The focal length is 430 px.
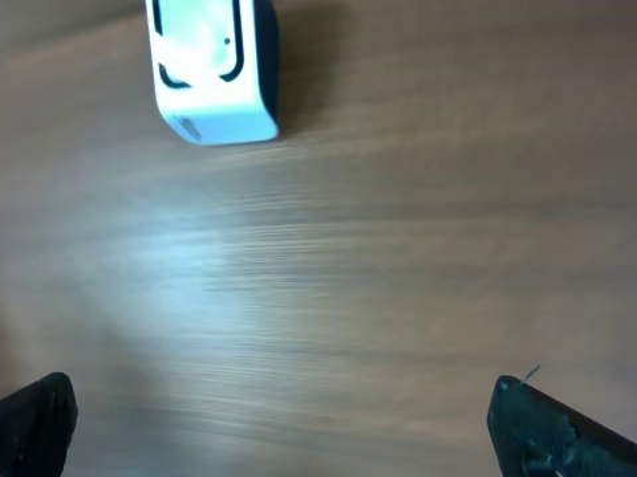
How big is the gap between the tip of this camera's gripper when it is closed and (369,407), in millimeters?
235

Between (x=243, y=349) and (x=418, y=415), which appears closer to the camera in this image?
(x=418, y=415)

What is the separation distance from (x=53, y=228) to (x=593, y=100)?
47.7cm

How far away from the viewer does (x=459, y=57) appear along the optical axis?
12.82 inches

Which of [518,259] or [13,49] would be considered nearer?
[518,259]

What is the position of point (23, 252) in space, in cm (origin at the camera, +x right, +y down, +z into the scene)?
(-31.3, 1.5, 42.9)

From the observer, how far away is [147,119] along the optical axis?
403 mm

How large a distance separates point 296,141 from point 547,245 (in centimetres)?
19.7

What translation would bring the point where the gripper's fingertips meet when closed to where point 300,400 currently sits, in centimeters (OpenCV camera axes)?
(-0.6, 8.8, 22.9)

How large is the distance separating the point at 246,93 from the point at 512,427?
0.898 ft

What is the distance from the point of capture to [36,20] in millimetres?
440

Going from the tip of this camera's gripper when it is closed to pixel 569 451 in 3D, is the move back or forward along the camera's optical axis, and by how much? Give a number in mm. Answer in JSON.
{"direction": "back", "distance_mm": 22}

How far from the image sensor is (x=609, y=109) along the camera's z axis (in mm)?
294

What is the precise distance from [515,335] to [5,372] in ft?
1.546

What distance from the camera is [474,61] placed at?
322 mm

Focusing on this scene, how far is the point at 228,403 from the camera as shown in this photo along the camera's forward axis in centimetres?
33.9

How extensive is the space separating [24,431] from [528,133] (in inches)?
12.67

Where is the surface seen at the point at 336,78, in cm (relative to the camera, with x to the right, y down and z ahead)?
(1.4, -13.0, 35.1)

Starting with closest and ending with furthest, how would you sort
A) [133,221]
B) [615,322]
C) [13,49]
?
[615,322] → [133,221] → [13,49]

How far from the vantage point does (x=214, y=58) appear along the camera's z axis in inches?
12.04

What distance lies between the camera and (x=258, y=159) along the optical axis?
36.2cm

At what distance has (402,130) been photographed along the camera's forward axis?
12.99 inches

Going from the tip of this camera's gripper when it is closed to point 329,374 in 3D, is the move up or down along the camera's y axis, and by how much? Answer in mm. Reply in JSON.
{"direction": "down", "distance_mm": 66}

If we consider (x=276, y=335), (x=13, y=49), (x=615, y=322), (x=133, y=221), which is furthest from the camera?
(x=13, y=49)

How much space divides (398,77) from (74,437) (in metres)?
0.423

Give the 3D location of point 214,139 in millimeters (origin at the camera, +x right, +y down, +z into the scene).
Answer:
(-90, -85, 365)

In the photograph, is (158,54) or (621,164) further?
(158,54)
